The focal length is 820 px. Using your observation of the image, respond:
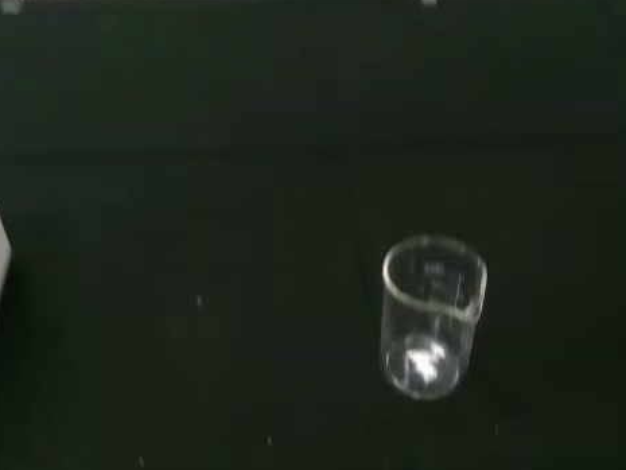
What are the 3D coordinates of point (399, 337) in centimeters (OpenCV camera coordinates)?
(5.9, 7.0, 55.8)

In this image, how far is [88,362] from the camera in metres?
0.595

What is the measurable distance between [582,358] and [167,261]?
33.2cm

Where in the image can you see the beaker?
(432,318)

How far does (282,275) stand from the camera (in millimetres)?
660

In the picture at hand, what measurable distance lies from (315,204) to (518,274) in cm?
18.7

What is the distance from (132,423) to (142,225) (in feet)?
0.653

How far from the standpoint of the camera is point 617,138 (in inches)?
31.70

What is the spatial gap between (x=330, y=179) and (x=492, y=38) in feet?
1.069

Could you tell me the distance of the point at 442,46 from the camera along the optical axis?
0.933 meters

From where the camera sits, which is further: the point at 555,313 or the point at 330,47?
the point at 330,47

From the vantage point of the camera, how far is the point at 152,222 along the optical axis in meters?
0.706

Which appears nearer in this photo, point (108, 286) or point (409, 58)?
point (108, 286)

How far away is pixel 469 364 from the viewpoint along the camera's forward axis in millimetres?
593

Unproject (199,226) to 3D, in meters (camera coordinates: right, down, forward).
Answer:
(-0.095, -0.007, 0.703)

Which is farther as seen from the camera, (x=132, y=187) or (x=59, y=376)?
(x=132, y=187)

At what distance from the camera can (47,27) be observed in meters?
0.944

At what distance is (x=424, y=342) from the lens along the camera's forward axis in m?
0.547
